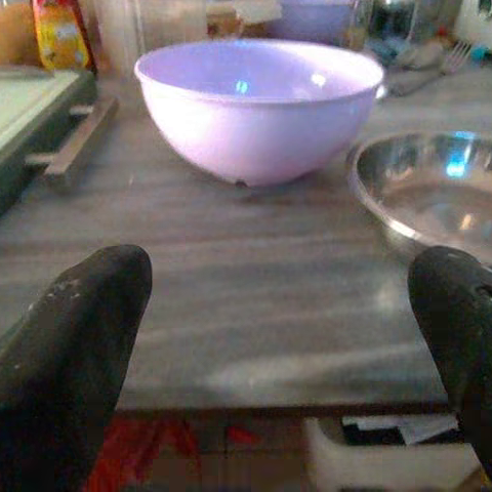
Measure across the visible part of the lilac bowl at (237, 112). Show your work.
Physical span ≈ 12.1 cm
Endpoints: (150, 112), (368, 112)
Span in pixels = 368 − 150 = 218 px
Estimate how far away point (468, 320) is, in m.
0.076
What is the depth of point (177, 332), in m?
0.168
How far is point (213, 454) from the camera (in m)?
0.839
